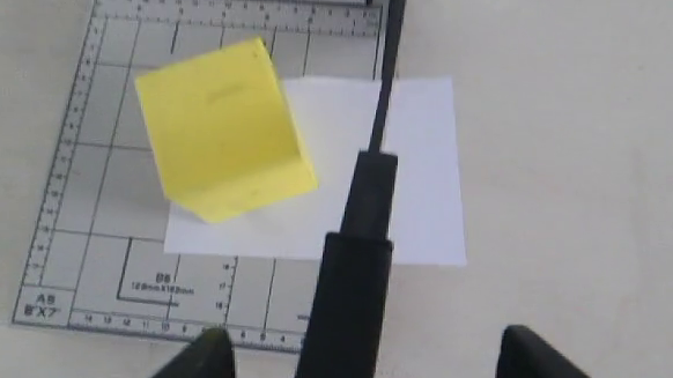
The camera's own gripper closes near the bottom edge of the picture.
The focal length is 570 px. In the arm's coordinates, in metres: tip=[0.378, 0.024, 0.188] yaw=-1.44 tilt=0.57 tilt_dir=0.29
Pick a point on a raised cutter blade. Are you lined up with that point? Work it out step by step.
Raised cutter blade: pixel (348, 287)
Spot straight below the gripper: (395, 349)
Offset right in the picture: about -0.006 m
Offset up in the picture: about 0.018 m
Picture right, in the arm's axes = (cos(yaw), sin(yaw)) = (cos(-1.44), sin(-1.44)) = (0.130, -0.991)
Picture up, in the arm's axes = (-sin(yaw), cos(yaw)) = (0.991, 0.130)
Move = offset right * picture right + offset up * picture up = -0.006 * (0.130, -0.991) + 0.018 * (0.991, 0.130) = (0.017, 0.008) m
Goal = tip + move = (0.378, 0.024) + (0.017, 0.008) = (0.395, 0.032) m
Distance to move = sqrt(0.017^2 + 0.008^2) = 0.019 m
Lined up (within 0.02 m)? 0.019 < 0.02, so yes
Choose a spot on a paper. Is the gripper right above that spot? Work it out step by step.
Paper: pixel (422, 183)
Spot straight below the gripper: (395, 349)
Offset right in the picture: about 0.016 m
Offset up in the picture: about 0.096 m
Picture right, in the arm's axes = (cos(yaw), sin(yaw)) = (cos(-1.44), sin(-1.44)) = (0.130, -0.991)
Picture up, in the arm's axes = (-sin(yaw), cos(yaw)) = (0.991, 0.130)
Move = offset right * picture right + offset up * picture up = 0.016 * (0.130, -0.991) + 0.096 * (0.991, 0.130) = (0.097, -0.003) m
Goal = tip + move = (0.378, 0.024) + (0.097, -0.003) = (0.475, 0.021) m
Distance to move = sqrt(0.097^2 + (-0.003)^2) = 0.097 m
Lined up (within 0.02 m)? 0.097 >= 0.02, so no
